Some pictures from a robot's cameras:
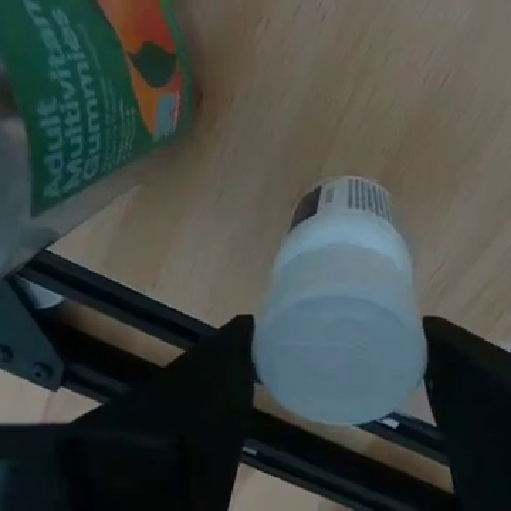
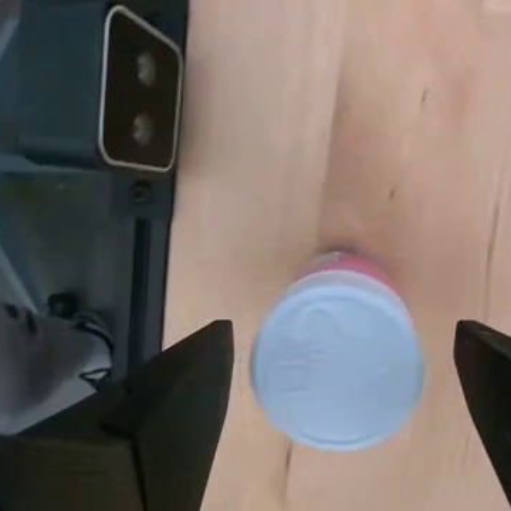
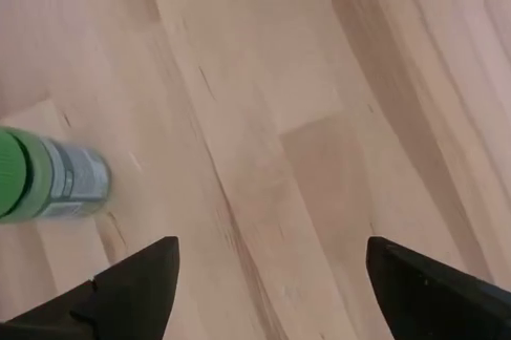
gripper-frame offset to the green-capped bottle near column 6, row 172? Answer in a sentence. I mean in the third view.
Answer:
My fingers reach the green-capped bottle near column 6, row 172 once I move 11.1 centimeters to the left, 1.3 centimeters up and 4.0 centimeters forward.
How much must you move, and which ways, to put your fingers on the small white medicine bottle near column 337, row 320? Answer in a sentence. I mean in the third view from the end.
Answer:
For the jaws to reach the small white medicine bottle near column 337, row 320, they need to travel 0.4 centimeters to the left, 1.4 centimeters up and 1.7 centimeters back.
